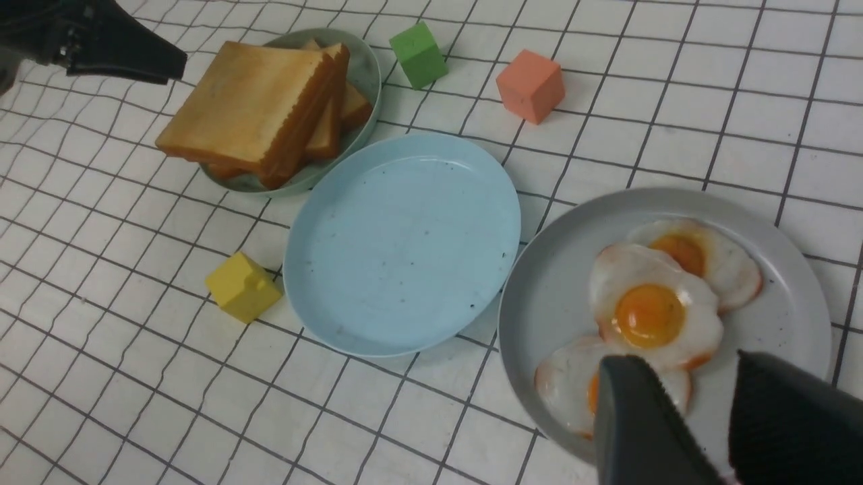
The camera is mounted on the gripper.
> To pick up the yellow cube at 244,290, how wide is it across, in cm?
4.2 cm
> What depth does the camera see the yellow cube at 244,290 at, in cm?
45.2 cm
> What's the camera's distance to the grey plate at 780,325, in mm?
356 mm
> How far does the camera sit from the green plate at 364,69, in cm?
55.8 cm
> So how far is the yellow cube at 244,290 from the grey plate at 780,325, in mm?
356 mm
